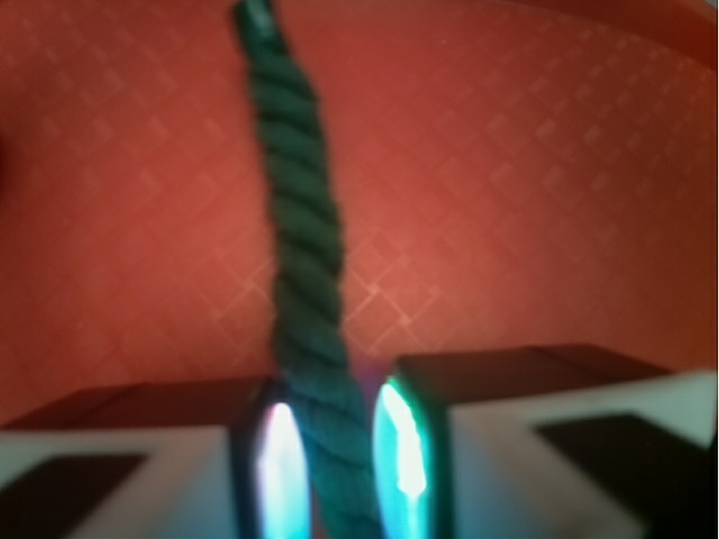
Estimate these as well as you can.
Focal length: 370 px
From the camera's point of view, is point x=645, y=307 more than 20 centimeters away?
no

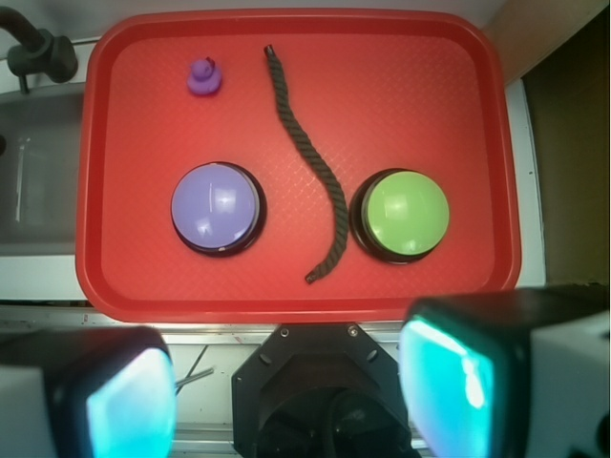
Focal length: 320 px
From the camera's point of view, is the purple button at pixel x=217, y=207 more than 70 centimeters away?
no

